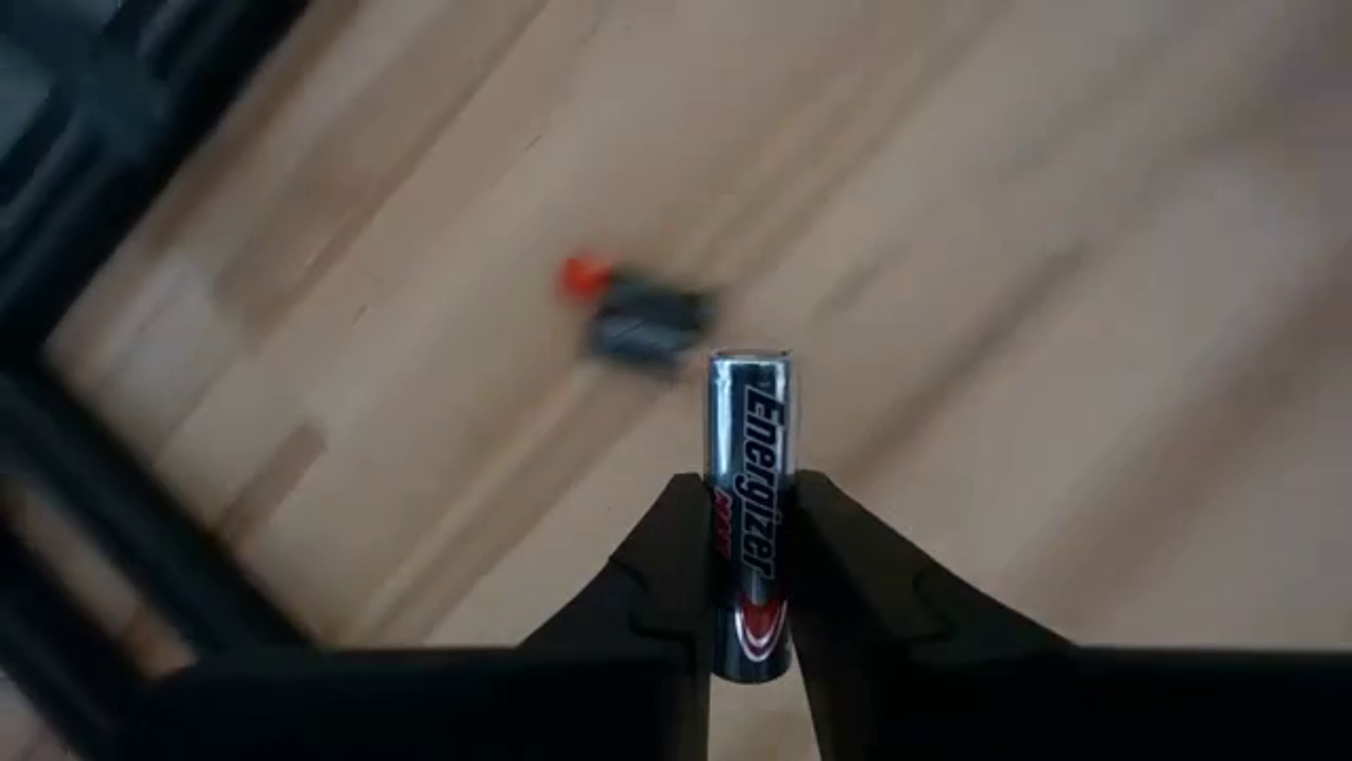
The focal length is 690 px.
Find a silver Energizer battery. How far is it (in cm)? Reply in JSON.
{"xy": [753, 413], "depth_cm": 9.3}
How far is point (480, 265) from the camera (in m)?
0.228
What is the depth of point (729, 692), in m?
0.214
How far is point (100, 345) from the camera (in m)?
0.244
